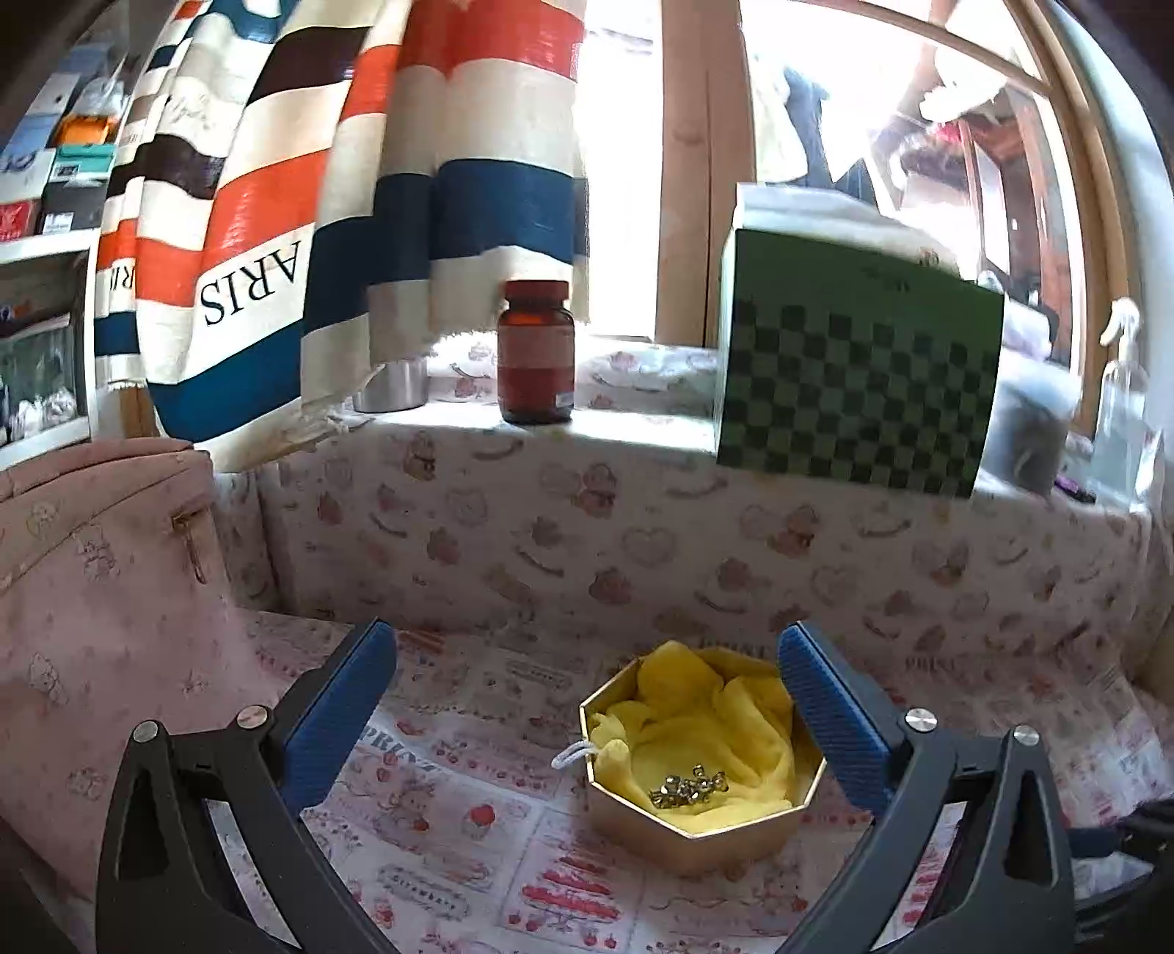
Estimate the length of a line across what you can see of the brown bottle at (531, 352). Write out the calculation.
Real size ≈ 5.4 cm
Edge pixels: (497, 352), (574, 352)
Size in the image = 574 - 497 = 77 px
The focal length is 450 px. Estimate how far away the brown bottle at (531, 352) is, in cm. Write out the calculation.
Depth = focal length × real size / size in the image = 450 × 5.4 / 77 = 31.6 cm
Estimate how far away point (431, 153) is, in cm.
20.1
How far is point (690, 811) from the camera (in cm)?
16.4
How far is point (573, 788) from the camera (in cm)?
19.5
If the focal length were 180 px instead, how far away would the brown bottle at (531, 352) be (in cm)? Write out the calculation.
Depth = focal length × real size / size in the image = 180 × 5.4 / 77 = 12.6 cm
